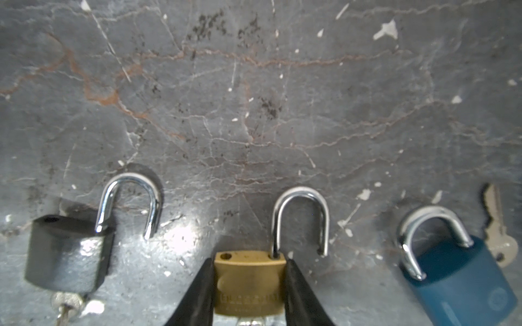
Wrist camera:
**Which way should the black padlock at 71,243 slide to reach the farther side edge of the photo, right or left?**
right

**Is the brass padlock at 249,270's center x pixel coordinate less than the key at 68,302's?**
no

**Were the key at 68,302 moved across to the gripper's other side, would it appear right of the gripper in the image?**
yes

**To push the brass padlock at 249,270 closer to the black padlock at 71,243, which way in the camera image should the gripper shove it, right or left?**
left

